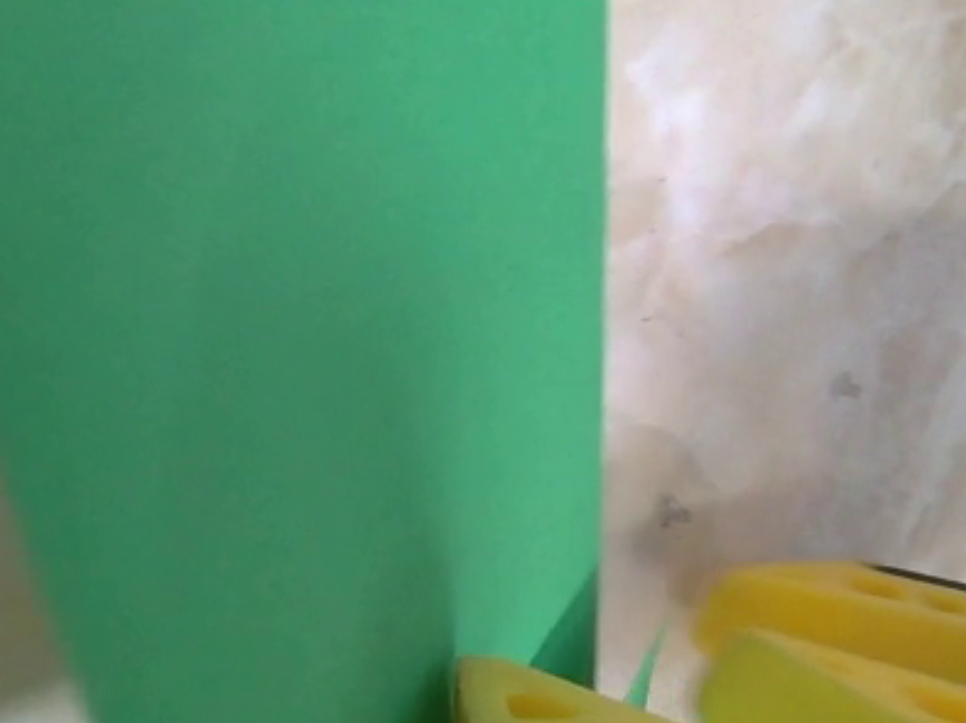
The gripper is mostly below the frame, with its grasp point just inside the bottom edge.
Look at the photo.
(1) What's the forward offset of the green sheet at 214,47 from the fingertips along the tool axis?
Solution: 1.0 cm.
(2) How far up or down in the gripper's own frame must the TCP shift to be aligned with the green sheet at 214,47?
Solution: Up: 6.0 cm.
